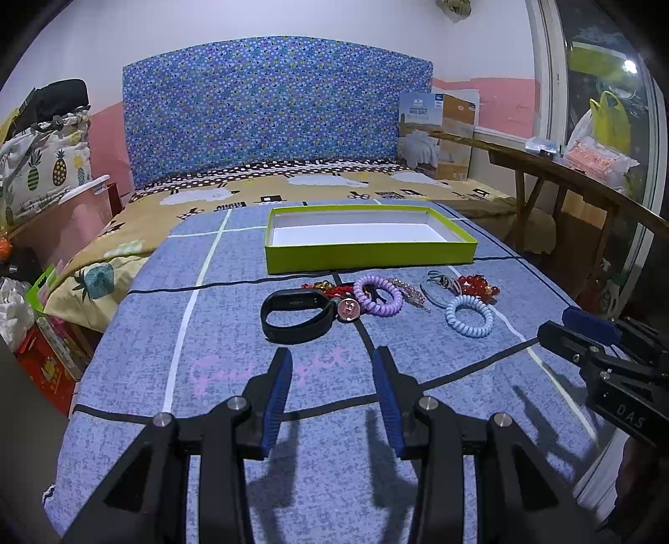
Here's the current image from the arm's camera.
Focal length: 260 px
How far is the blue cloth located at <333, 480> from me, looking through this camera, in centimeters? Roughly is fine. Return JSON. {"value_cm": 11}
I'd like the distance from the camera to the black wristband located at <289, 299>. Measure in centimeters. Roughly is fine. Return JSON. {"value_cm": 23}
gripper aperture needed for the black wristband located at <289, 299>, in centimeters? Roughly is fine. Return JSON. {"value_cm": 7}
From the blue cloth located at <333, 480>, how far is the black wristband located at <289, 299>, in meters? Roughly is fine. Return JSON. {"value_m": 0.16}
